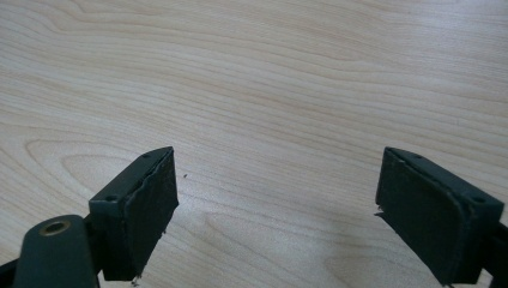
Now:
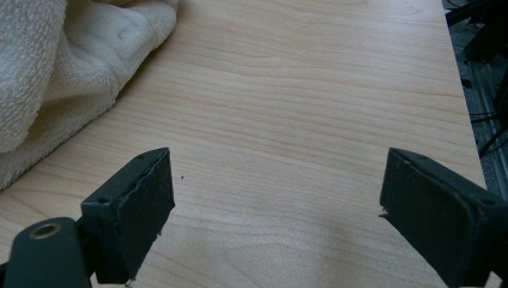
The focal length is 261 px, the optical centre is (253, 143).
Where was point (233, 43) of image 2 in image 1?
[317, 45]
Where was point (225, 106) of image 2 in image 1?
[315, 110]
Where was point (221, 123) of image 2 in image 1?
[312, 127]
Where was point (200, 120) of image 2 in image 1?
[291, 124]
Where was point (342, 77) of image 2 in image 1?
[436, 85]
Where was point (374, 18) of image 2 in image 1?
[469, 20]
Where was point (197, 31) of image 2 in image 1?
[279, 31]
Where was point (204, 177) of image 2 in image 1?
[300, 182]
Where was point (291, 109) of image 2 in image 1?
[384, 118]
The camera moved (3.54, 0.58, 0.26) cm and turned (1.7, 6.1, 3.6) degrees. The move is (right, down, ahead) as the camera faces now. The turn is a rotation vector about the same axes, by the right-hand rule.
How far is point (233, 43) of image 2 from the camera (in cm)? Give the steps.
Same point in image 1: (317, 45)
Lens distortion: small
With the camera's turn undone = (317, 45) rotated by (-1.7, -6.1, -3.6) degrees = (282, 53)
Parallax in x = 282 − 233 = 49 px
Pixels from centre = 282 − 253 = 29 px
Depth = (focal length × move right − pixels from centre × move ahead) ÷ parallax = (261 × 3.54 − 29 × 0.26) ÷ 49 = (923.94 − 7.54) ÷ 49 = 916.4 ÷ 49 = 18.7 cm
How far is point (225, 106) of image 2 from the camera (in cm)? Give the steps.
Same point in image 1: (315, 110)
Lens distortion: small
With the camera's turn undone = (315, 110) rotated by (-1.7, -6.1, -3.6) degrees = (284, 116)
Parallax in x = 284 − 225 = 59 px
Pixels from centre = 284 − 253 = 31 px
Depth = (focal length × move right − pixels from centre × move ahead) ÷ parallax = (261 × 3.54 − 31 × 0.26) ÷ 59 = (923.94 − 8.06) ÷ 59 = 915.88 ÷ 59 = 15.5 cm
